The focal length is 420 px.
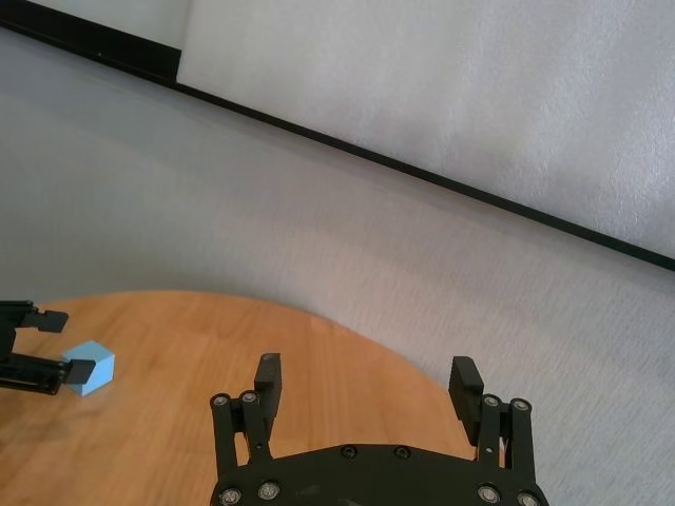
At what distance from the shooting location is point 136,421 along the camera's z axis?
13.94 inches

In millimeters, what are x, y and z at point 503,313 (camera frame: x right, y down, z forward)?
(204, 72, 509)

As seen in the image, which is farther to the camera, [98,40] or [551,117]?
[98,40]

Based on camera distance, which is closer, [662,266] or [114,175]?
[662,266]

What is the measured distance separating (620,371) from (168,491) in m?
0.478

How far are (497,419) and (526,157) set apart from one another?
0.375 metres

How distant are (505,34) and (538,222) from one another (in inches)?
8.04

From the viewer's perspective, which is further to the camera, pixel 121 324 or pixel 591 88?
pixel 121 324

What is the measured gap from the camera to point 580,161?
42.1 centimetres

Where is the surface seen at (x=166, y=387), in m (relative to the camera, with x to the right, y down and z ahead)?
(-0.165, 0.127, 0.399)

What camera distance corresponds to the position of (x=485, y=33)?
0.432m

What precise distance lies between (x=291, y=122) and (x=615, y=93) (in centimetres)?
35.6

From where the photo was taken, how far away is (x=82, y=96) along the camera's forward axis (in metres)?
0.711

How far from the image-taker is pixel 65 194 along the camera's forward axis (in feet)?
2.579

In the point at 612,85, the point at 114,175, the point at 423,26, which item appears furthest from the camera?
the point at 114,175

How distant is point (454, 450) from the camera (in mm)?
432

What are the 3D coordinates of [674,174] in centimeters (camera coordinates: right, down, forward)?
(32.1, -7.7, 39.2)

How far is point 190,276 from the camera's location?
70.8cm

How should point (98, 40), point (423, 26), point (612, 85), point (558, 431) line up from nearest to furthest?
1. point (612, 85)
2. point (423, 26)
3. point (558, 431)
4. point (98, 40)

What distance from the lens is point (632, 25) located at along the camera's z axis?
38.2cm

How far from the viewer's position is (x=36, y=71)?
741 mm

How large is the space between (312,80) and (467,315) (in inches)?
13.91

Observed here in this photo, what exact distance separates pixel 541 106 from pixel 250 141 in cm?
37.9
